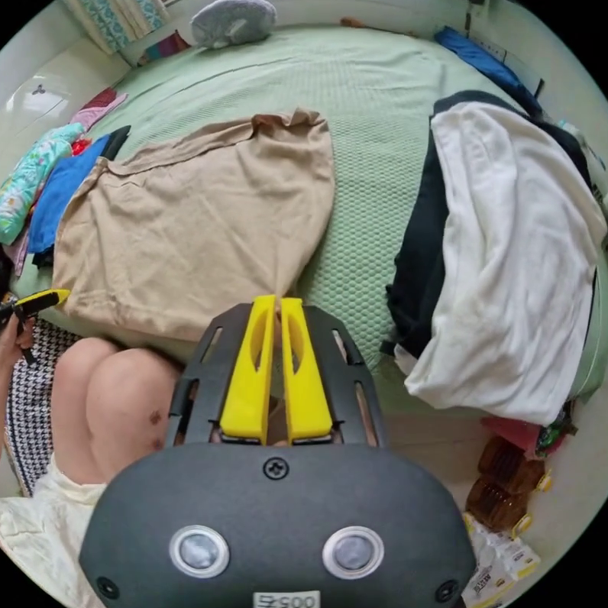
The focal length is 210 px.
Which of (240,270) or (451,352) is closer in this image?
(451,352)

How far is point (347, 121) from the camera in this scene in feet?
0.755

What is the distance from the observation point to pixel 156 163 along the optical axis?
0.257 metres

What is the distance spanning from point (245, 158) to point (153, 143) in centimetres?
25.1

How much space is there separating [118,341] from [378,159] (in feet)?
1.379

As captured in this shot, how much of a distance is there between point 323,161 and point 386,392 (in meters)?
0.259

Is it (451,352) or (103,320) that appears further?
(103,320)

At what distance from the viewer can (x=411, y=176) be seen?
206 mm

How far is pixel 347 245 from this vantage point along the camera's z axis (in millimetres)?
198

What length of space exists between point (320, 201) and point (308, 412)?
201mm

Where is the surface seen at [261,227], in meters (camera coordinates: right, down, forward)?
(-0.043, -0.080, 0.210)

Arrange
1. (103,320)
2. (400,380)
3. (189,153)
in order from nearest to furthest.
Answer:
(400,380), (103,320), (189,153)

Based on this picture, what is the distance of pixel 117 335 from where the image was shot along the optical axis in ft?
0.727

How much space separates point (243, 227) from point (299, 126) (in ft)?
0.548

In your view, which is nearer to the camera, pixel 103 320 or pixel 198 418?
pixel 198 418

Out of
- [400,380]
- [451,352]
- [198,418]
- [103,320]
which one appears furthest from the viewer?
[103,320]

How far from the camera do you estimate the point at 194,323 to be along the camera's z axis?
20.0 cm

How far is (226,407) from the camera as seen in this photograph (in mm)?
62

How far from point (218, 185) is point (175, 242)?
0.088 meters

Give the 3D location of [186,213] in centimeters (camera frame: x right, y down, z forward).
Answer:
(-14.2, -11.3, 22.3)

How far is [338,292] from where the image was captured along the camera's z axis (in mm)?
192

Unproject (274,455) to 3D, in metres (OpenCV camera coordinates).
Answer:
(-0.007, 0.039, 0.046)

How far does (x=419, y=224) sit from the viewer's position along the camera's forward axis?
0.520 ft
